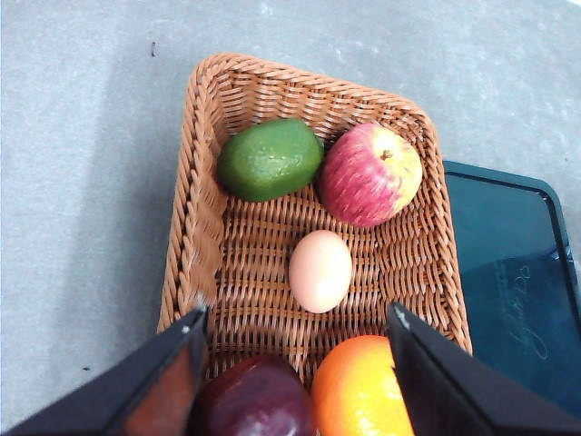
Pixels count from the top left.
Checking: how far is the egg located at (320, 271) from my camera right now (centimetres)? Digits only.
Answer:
27.6
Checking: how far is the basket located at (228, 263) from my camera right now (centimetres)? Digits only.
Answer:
29.3
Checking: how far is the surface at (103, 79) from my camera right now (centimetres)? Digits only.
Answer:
32.5
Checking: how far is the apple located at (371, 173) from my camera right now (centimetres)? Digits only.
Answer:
27.9
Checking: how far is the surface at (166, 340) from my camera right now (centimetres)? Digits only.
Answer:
10.2
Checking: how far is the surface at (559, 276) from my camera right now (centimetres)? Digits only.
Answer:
41.2
